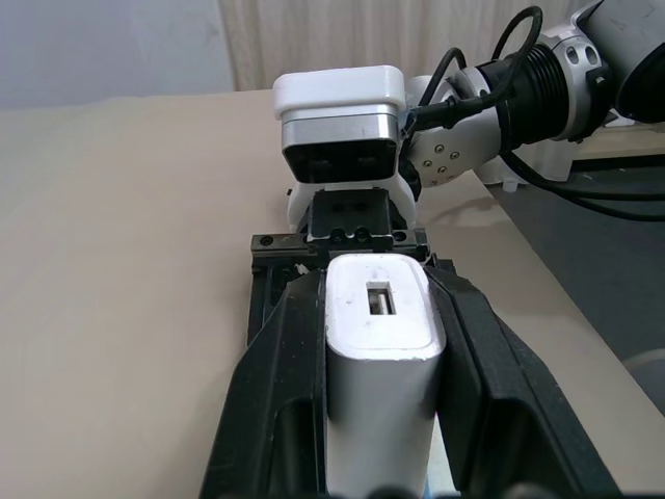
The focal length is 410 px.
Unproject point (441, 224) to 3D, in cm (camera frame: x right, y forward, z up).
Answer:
(7.8, 29.3, 2.0)

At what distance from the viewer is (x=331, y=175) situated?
0.173 meters

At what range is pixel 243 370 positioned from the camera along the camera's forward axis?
6.6 cm

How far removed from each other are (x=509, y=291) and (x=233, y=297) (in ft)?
0.522

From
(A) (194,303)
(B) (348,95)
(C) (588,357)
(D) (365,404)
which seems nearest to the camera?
(D) (365,404)

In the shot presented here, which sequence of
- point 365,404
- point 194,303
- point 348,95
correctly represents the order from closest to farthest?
point 365,404, point 348,95, point 194,303

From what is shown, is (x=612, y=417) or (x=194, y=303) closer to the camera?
(x=612, y=417)

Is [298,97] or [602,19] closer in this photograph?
[298,97]

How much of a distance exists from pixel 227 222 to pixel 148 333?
0.370ft

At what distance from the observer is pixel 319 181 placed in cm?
18.0

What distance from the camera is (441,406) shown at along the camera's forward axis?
77 millimetres

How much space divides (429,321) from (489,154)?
0.702 feet

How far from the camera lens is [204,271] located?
0.262 metres

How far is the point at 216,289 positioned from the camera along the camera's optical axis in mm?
248

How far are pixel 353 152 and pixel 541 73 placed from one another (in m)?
0.159

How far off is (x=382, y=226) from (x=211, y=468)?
0.429 feet

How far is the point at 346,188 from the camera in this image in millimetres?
189

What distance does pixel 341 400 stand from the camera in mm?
75

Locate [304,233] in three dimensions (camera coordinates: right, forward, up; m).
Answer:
(-0.013, 0.193, 0.009)

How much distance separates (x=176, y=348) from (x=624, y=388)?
211mm

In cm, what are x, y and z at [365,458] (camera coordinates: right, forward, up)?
(0.7, 8.2, -4.1)

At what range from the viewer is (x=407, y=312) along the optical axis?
0.080 m

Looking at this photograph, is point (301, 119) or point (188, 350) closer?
point (301, 119)
